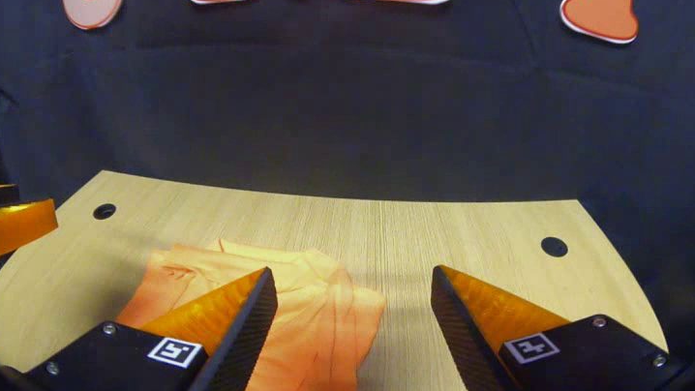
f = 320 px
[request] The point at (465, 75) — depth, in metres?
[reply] Approximately 0.364 metres.
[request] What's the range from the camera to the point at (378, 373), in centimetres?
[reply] Approximately 28.2 centimetres.
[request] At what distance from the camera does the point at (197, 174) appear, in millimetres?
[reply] Approximately 553 millimetres.
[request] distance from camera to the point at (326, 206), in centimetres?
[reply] Approximately 53.9 centimetres.
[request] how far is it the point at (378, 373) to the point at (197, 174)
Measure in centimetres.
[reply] Approximately 49.3 centimetres.
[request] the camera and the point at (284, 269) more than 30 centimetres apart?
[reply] Yes.
